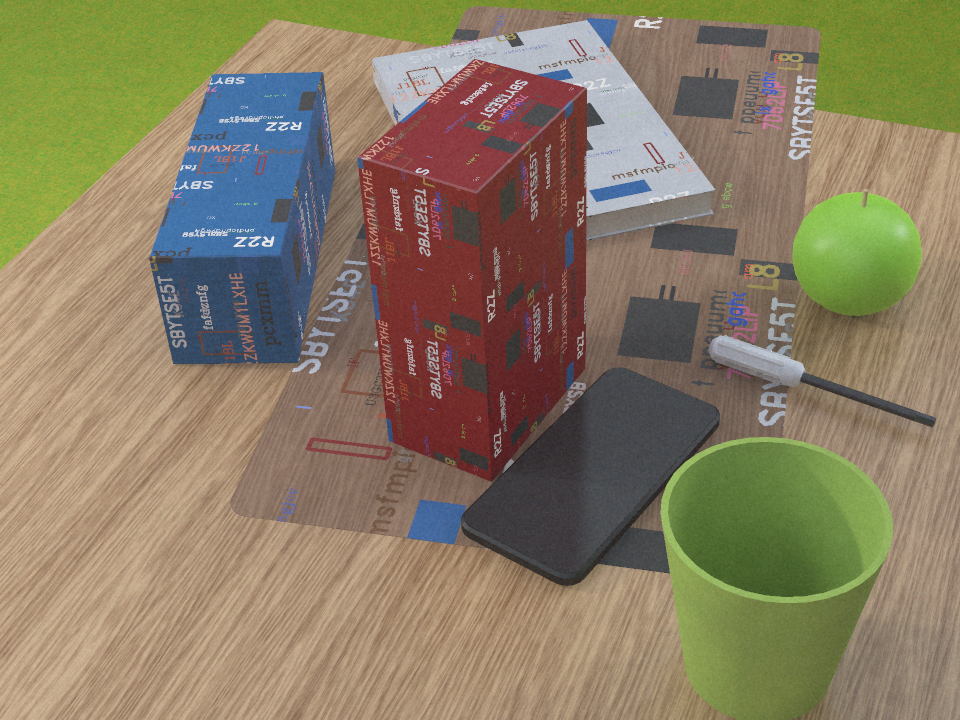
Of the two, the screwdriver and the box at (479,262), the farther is the screwdriver.
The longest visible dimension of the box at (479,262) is 20 cm.
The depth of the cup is 66 cm.
